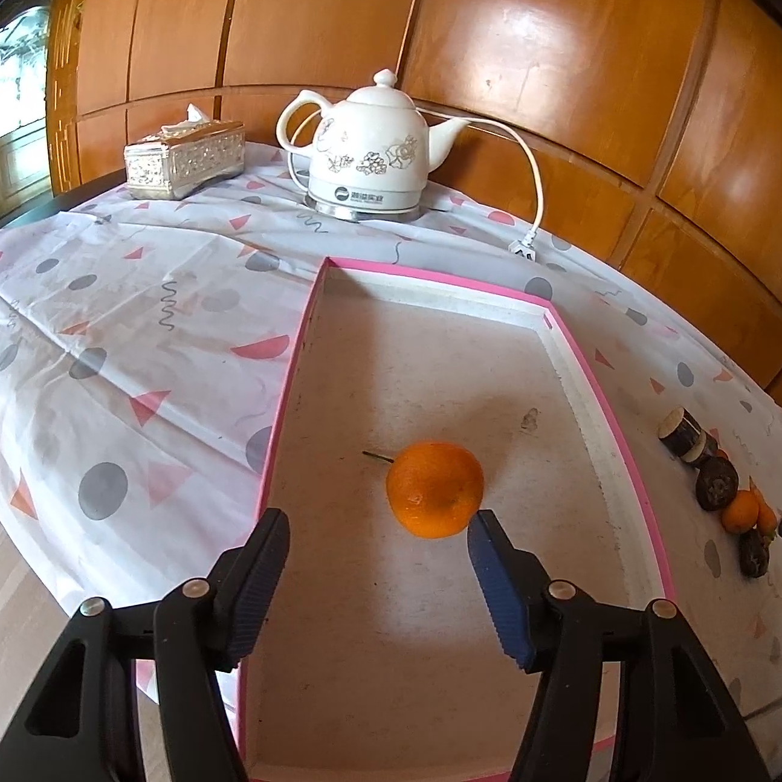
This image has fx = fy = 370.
How much jaw opening does the orange @ (435, 489) require?

1.6 inches

Could you tell me how far apart the white kettle @ (374, 159) and the tissue box @ (184, 156) really are?

10.8 inches

Between the pink-edged tray @ (602, 413) and the orange @ (435, 489), which is nearer the lens?

the orange

How far from the camera would you say the tissue box @ (184, 156) is?

14.5 inches

How far from the camera would you say the white kettle @ (374, 159) is?

13.4 inches

